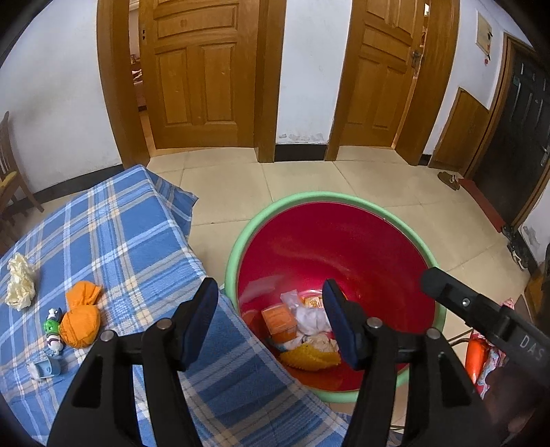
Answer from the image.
### Could you tell me how far apart pixel 433,211 and the blue plaid table seen at 113,227 really are?
1: 1604 millimetres 2: 780 millimetres 3: 6793 millimetres 4: 3301 millimetres
1

### Could you tell me how far apart pixel 238,168 and pixel 318,197 really are?
1: 1077 millimetres 2: 5527 millimetres 3: 1857 millimetres 4: 3204 millimetres
1

### Could you tell me how far apart pixel 289,191 and pixel 422,169 really are?
1: 898 millimetres 2: 582 millimetres 3: 1385 millimetres
3

### Could you tell me how far apart pixel 375,106 and pixel 380,76 really are?
1: 268 millimetres 2: 455 millimetres
1

### What depth would a depth sensor at the camera report for the blue plaid table seen at 113,227?
1: 199 millimetres 2: 105 millimetres
1

### Say the depth of pixel 422,169.
1: 713 millimetres 2: 1532 millimetres 3: 332 millimetres
2

